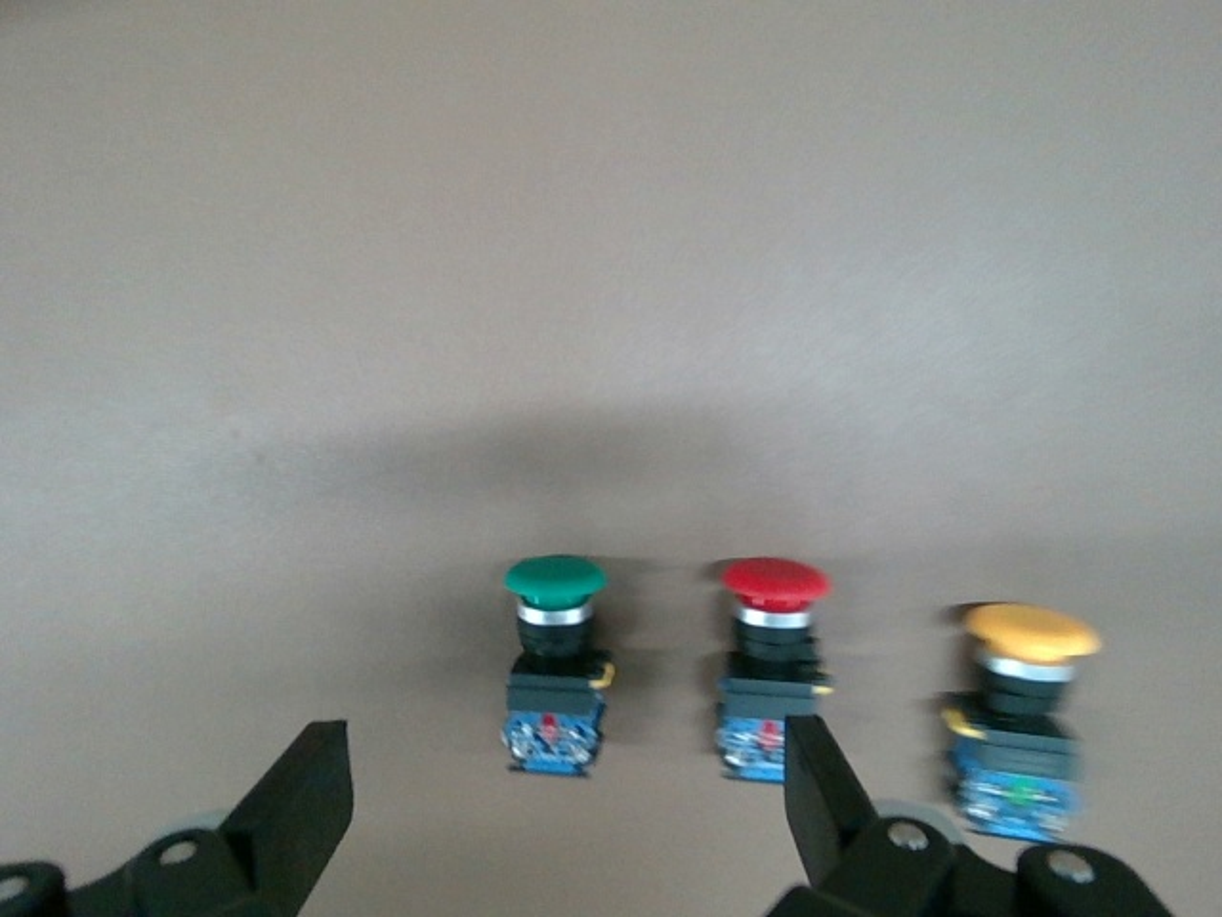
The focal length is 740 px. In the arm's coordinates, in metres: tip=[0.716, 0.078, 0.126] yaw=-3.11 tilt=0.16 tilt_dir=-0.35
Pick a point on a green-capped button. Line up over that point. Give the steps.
Green-capped button: pixel (558, 581)
Spot straight below the gripper: (635, 594)
Offset right in the image ~ -0.025 m
Offset up in the image ~ 0.011 m
Image right, in the arm's axes = (cos(yaw), sin(yaw)) = (cos(-3.11), sin(-3.11)) = (-1.000, -0.032)
Image up, in the arm's axes = (-sin(yaw), cos(yaw)) = (0.032, -1.000)
Move = offset right * image right + offset up * image up = -0.025 * (-1.000, -0.032) + 0.011 * (0.032, -1.000) = (0.025, -0.010) m
New position = tip + move = (0.716, 0.078) + (0.025, -0.010) = (0.741, 0.068) m
Distance to move = sqrt(0.025**2 + (-0.010)**2) = 0.027 m
Already lined up (within 0.02 m)? 0.027 >= 0.02, so no
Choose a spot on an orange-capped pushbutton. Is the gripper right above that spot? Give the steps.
Orange-capped pushbutton: pixel (1033, 635)
Spot straight below the gripper: (635, 594)
Offset right in the image ~ 0.140 m
Offset up in the image ~ -0.005 m
Image right, in the arm's axes = (cos(yaw), sin(yaw)) = (cos(-3.11), sin(-3.11)) = (-1.000, -0.032)
Image up, in the arm's axes = (-sin(yaw), cos(yaw)) = (0.032, -1.000)
Move = offset right * image right + offset up * image up = 0.140 * (-1.000, -0.032) + (-0.005) * (0.032, -1.000) = (-0.140, 0.001) m
New position = tip + move = (0.716, 0.078) + (-0.140, 0.001) = (0.576, 0.079) m
Distance to move = sqrt((-0.140)**2 + 0.001**2) = 0.140 m
Lined up (within 0.02 m)? 0.140 >= 0.02, so no
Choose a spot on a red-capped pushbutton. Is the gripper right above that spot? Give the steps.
Red-capped pushbutton: pixel (770, 583)
Spot straight below the gripper: (635, 594)
Offset right in the image ~ 0.050 m
Offset up in the image ~ 0.011 m
Image right, in the arm's axes = (cos(yaw), sin(yaw)) = (cos(-3.11), sin(-3.11)) = (-1.000, -0.032)
Image up, in the arm's axes = (-sin(yaw), cos(yaw)) = (0.032, -1.000)
Move = offset right * image right + offset up * image up = 0.050 * (-1.000, -0.032) + 0.011 * (0.032, -1.000) = (-0.050, -0.013) m
New position = tip + move = (0.716, 0.078) + (-0.050, -0.013) = (0.666, 0.065) m
Distance to move = sqrt((-0.050)**2 + (-0.013)**2) = 0.052 m
Lined up (within 0.02 m)? 0.052 >= 0.02, so no
